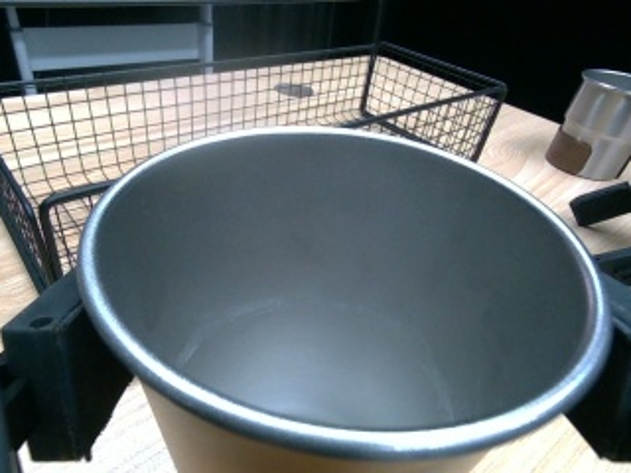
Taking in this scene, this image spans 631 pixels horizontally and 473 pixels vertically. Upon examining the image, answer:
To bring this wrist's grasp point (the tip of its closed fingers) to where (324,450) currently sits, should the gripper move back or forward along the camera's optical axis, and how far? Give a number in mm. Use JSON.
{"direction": "back", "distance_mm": 73}

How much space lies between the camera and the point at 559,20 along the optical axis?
1.132 metres

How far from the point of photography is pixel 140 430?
0.556 ft

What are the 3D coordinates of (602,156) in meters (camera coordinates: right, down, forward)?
(0.268, -0.075, 0.421)

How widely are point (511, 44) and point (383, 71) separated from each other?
2.629 ft

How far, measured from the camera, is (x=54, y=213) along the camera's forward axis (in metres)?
0.268

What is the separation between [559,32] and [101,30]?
1497 millimetres

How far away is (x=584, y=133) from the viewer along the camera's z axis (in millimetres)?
422

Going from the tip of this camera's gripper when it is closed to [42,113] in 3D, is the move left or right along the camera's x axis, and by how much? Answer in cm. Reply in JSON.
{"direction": "left", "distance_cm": 25.7}

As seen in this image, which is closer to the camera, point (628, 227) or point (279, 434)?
point (279, 434)

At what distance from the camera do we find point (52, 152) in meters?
0.325

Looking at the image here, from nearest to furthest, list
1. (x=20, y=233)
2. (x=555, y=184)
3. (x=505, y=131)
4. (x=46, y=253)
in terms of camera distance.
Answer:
(x=46, y=253) < (x=20, y=233) < (x=555, y=184) < (x=505, y=131)

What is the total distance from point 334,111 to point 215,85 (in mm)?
145

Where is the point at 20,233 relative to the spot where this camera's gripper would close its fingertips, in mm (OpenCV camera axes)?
(-154, -9, 96)

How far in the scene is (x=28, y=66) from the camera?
4.695 feet

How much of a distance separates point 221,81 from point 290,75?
0.100 meters

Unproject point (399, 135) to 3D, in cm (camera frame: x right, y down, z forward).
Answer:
(8.6, -10.6, 45.4)

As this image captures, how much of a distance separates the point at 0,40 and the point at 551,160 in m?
1.983

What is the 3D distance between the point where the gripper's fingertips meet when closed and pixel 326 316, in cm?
1.4

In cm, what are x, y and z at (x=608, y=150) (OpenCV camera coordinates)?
(27.0, -8.0, 41.6)

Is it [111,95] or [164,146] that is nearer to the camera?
[164,146]

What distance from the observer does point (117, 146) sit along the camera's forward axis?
13.63 inches

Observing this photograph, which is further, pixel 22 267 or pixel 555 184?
pixel 555 184

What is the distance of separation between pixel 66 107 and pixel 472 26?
1.260 m

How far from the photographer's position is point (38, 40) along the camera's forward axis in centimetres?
142.7

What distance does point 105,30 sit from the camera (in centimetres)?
154.5

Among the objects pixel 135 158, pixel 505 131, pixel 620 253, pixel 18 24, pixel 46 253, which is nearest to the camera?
pixel 46 253
